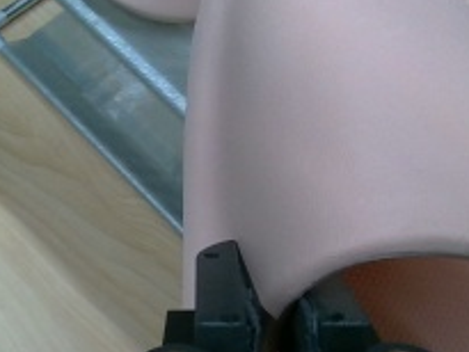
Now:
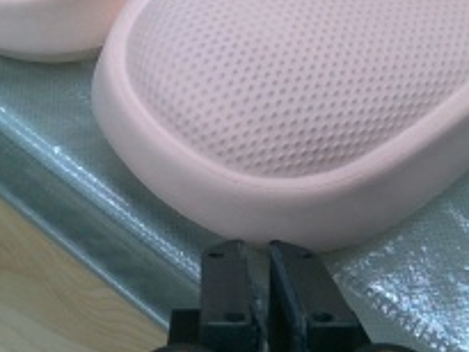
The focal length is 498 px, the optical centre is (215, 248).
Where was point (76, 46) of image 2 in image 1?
[178, 14]
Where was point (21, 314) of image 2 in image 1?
[68, 208]
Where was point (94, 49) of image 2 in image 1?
[194, 15]
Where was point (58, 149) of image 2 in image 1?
[164, 76]
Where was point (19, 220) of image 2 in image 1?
[73, 134]
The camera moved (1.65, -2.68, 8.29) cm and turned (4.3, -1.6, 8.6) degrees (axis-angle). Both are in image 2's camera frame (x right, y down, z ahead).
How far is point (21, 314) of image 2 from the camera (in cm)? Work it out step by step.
Same point in image 1: (68, 208)
Lens distortion: small
Without the rotation = (68, 208) rotated by (-4.3, 1.6, -8.6) degrees = (82, 267)
Disparity in x = 82 - 21 = 61 px
Pixels from centre = 82 - 215 = -133 px
Depth = (focal length * move right - pixels from centre * move ahead) / disparity = (498 * 1.65 - (-133) * 8.29) / 61 = (821.7 - (-1102.57)) / 61 = 1924.27 / 61 = 31.5 cm
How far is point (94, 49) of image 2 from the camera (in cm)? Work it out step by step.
Same point in image 1: (194, 15)
Lens distortion: small
Without the rotation = (194, 15) rotated by (-4.3, 1.6, -8.6) degrees = (178, 64)
Disparity in x = 178 - 94 = 84 px
Pixels from centre = 178 - 215 = -37 px
Depth = (focal length * move right - pixels from centre * move ahead) / disparity = (498 * 1.65 - (-37) * 8.29) / 84 = (821.7 - (-306.73)) / 84 = 1128.43 / 84 = 13.4 cm
